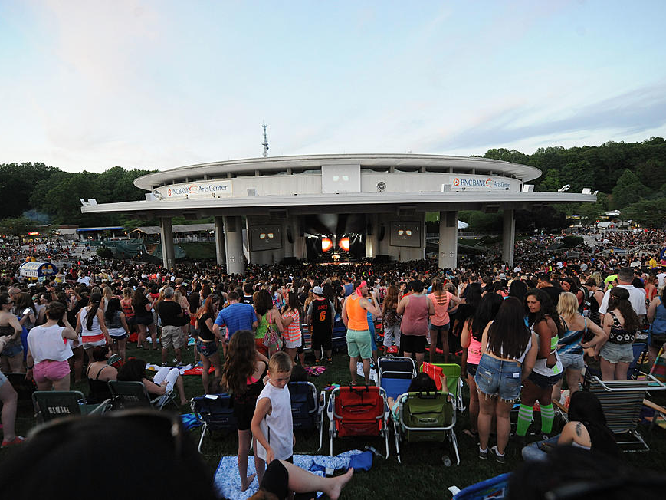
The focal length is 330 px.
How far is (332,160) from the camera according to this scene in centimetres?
2364

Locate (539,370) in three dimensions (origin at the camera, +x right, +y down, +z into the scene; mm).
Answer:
(2613, 1515, 4134)

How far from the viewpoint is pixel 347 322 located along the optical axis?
18.9ft

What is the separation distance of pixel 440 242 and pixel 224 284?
14592 mm

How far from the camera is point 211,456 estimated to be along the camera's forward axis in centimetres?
436

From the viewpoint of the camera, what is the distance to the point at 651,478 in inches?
26.3

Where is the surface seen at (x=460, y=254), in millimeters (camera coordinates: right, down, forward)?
(13165, 445, 33700)

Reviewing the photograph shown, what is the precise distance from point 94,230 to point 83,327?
6239 centimetres

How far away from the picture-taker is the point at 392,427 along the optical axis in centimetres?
474

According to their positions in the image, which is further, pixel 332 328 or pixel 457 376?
pixel 332 328

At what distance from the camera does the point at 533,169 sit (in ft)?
98.0

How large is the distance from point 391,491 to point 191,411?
3.52 metres

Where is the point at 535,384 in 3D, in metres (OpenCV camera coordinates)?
(2.62, 1.74, 4.24)

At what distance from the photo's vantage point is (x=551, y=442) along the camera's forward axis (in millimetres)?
3377

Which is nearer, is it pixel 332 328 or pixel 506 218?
pixel 332 328

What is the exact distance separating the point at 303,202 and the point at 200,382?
11.4 metres

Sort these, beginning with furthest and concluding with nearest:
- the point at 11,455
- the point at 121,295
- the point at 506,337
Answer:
the point at 121,295 → the point at 506,337 → the point at 11,455

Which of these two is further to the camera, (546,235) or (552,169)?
(552,169)

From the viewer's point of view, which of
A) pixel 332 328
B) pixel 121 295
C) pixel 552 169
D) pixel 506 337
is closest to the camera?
pixel 506 337

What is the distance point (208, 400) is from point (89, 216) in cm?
6919

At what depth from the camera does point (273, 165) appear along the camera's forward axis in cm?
2463

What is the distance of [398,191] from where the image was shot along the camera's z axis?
24546 mm

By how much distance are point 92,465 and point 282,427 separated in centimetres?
295
